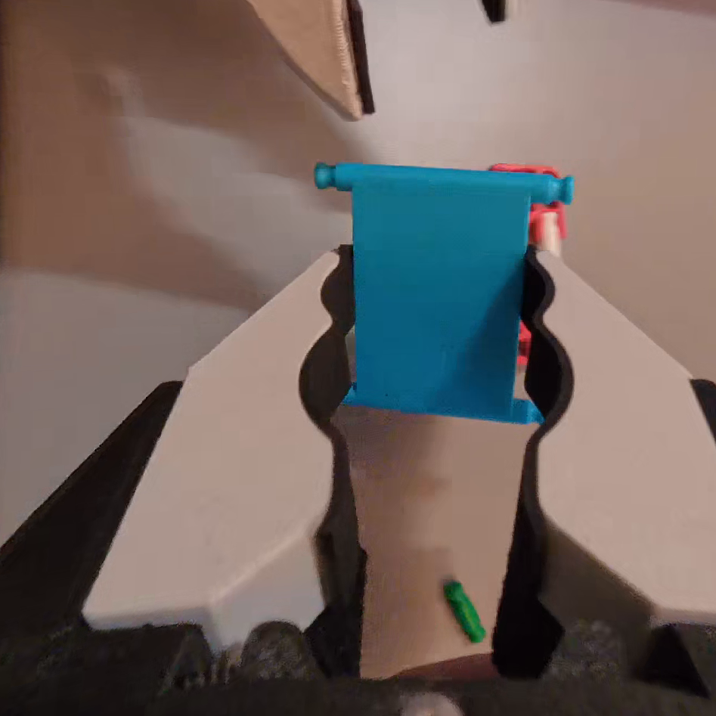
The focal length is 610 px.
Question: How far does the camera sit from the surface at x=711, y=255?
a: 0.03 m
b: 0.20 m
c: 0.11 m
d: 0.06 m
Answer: b

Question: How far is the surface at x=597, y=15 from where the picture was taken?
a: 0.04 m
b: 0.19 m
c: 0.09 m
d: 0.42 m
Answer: b

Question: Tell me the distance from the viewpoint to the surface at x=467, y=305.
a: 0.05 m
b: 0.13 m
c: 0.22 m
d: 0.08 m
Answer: b

